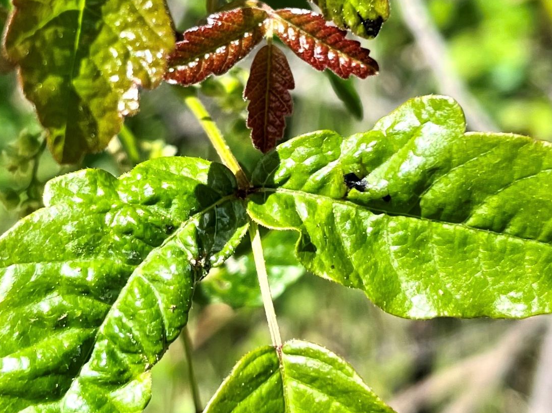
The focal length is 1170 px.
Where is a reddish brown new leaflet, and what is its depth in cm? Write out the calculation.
Position in the image: (269, 97)
Endpoints: (265, 151), (271, 44)
Apparent size = √((271 − 265)² + (151 − 44)²) = 107 px
Physical size ≈ 1.4 cm
Depth = focal length × physical size / apparent size = 1170 × 1.4 / 107 = 15.3 cm
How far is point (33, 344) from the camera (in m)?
0.132
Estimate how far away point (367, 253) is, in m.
0.141
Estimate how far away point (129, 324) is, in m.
0.135
